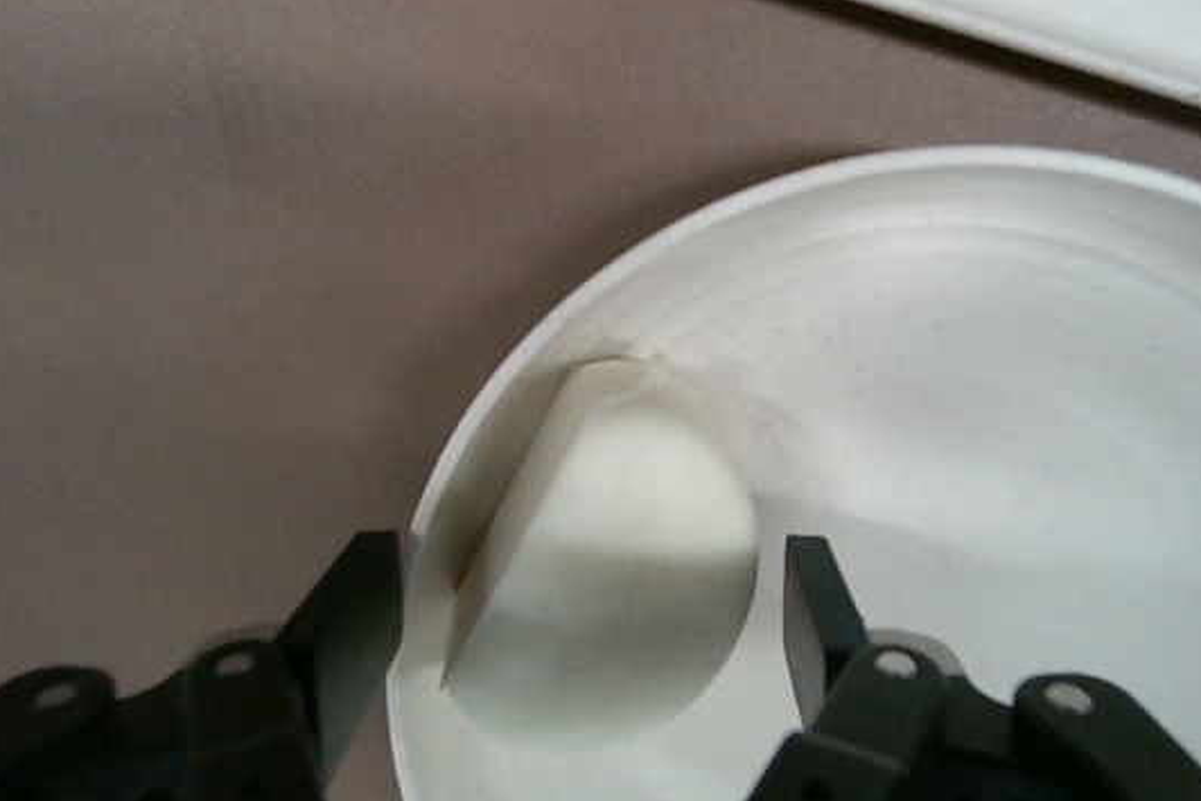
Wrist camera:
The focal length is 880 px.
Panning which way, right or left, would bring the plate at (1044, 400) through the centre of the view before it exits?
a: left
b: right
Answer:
b
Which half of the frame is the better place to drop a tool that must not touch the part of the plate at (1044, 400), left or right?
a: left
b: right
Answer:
a
